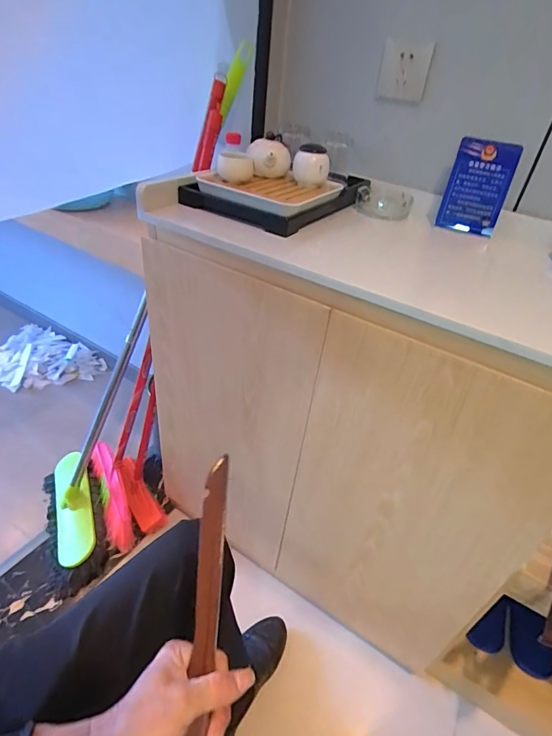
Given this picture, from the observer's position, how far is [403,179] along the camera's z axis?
847 millimetres

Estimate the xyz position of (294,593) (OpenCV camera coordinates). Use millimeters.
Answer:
(45, 546, 990)

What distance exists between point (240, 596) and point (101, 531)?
0.395 meters

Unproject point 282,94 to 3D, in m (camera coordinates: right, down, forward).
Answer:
(0.014, -0.600, 0.894)

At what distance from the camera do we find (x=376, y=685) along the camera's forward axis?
33.87 inches

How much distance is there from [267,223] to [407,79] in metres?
0.393

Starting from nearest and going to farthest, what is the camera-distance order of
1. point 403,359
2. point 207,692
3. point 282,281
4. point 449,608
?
1. point 207,692
2. point 403,359
3. point 282,281
4. point 449,608

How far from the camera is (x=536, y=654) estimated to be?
870 millimetres

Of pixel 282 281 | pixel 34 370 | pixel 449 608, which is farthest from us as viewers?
pixel 34 370

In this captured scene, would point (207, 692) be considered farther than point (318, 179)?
No

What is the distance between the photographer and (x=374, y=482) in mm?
648

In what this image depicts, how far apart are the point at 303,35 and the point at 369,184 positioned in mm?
320

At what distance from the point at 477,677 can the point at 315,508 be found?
50.5cm

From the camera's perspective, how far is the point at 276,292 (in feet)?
1.982

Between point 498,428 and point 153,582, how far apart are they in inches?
17.76

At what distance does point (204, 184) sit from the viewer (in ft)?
2.257

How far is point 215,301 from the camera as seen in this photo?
2.341ft

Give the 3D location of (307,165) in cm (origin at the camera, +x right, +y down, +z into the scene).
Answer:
(5.5, -35.5, 71.5)

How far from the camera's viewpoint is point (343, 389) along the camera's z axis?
1.972ft

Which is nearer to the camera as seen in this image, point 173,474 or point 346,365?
point 346,365

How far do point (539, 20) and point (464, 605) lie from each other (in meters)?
0.967

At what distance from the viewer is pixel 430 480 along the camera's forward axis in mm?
585

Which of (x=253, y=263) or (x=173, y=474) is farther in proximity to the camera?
(x=173, y=474)
